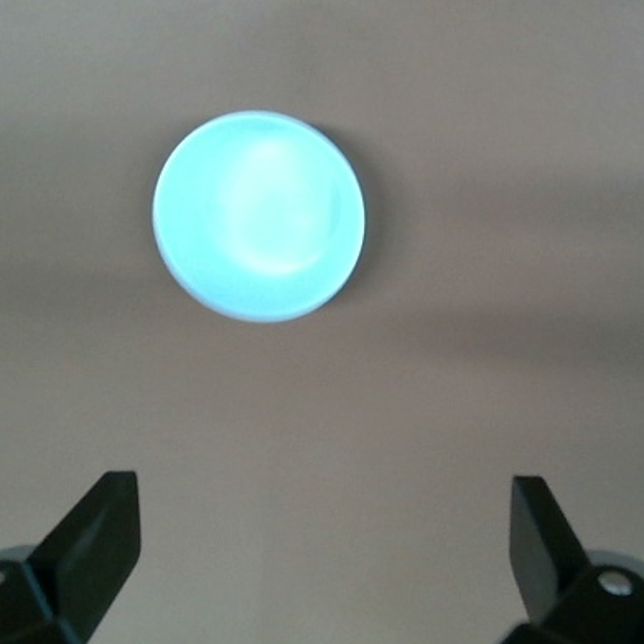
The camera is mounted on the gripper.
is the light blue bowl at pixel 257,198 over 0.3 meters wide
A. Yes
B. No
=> B.
